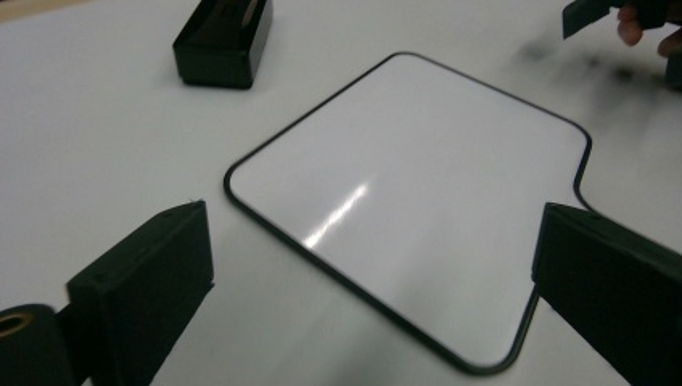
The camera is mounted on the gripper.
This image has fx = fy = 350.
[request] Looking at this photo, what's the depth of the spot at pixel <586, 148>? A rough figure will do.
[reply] 9 inches
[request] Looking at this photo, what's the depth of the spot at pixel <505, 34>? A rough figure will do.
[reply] 14 inches
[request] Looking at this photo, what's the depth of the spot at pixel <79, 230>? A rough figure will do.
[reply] 6 inches
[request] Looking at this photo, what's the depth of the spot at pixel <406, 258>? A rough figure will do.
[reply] 6 inches
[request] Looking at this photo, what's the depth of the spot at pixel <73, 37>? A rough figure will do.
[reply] 10 inches
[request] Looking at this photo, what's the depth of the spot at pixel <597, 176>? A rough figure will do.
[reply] 9 inches
